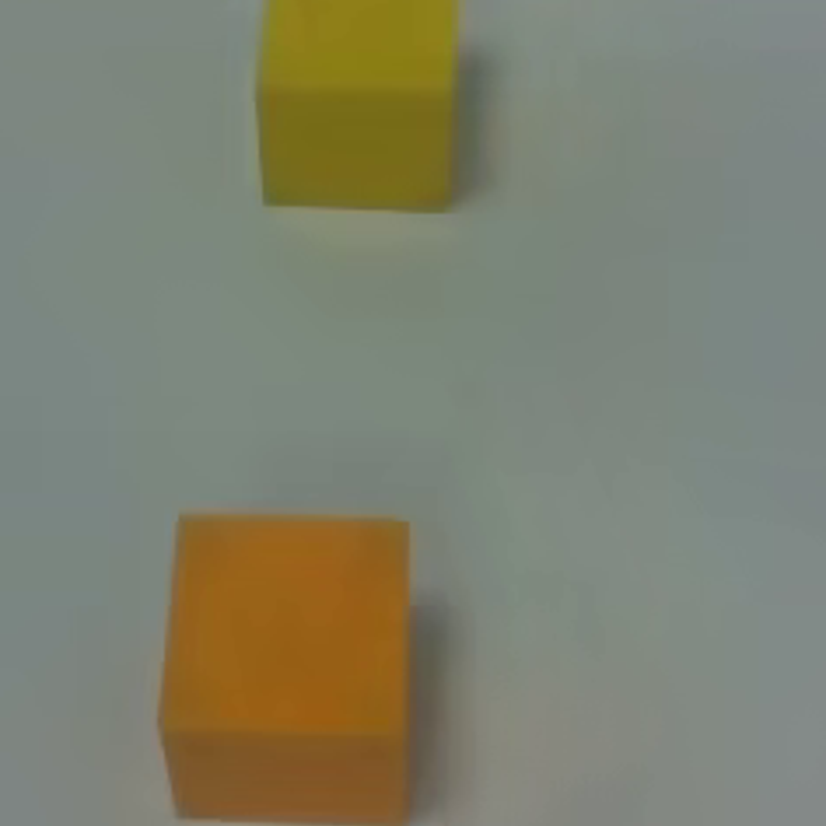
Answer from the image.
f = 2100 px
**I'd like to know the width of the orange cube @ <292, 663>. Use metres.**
Approximately 0.041 m.

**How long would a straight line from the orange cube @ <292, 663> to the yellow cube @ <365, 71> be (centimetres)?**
Approximately 13.1 cm.

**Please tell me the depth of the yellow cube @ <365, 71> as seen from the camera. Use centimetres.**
Approximately 42.3 cm.

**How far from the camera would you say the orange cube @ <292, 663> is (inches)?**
Approximately 13.8 in.

